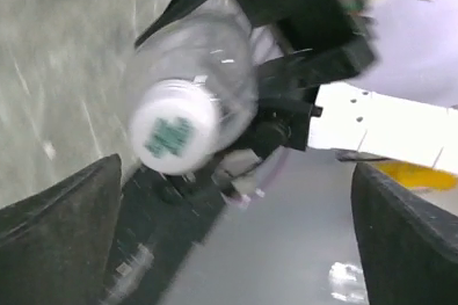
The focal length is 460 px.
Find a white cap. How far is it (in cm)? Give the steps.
Position in the image: (175, 121)
Opposite edges: (169, 174), (177, 81)
Size in the image = √((177 − 169)² + (174 − 81)²) = 93 px
Physical size ≈ 3.4 cm
Distance from the camera = focal length × physical size / size in the image = 460 × 3.4 / 93 = 16.8 cm
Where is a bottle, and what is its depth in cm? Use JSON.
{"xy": [190, 78], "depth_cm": 18.1}
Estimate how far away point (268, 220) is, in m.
0.631
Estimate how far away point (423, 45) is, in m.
0.720
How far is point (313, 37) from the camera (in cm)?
27.8
